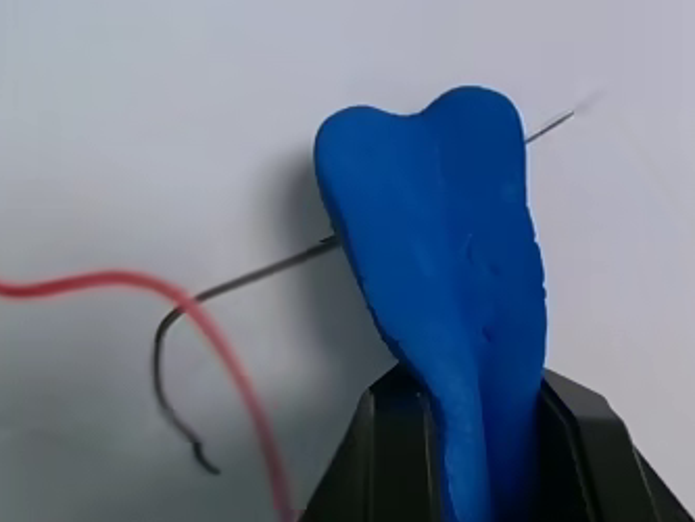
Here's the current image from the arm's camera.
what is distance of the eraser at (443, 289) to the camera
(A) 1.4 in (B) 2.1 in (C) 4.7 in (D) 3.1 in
(C)

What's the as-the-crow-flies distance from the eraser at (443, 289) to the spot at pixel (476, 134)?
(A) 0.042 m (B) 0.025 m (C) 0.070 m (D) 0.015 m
(B)

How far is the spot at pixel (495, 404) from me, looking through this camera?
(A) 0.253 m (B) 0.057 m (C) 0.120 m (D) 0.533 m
(C)

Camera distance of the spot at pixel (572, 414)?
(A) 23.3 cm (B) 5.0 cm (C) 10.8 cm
(C)

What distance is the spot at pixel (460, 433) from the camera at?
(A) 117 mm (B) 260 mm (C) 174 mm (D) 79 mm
(A)

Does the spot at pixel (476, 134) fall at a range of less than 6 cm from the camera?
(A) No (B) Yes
(A)

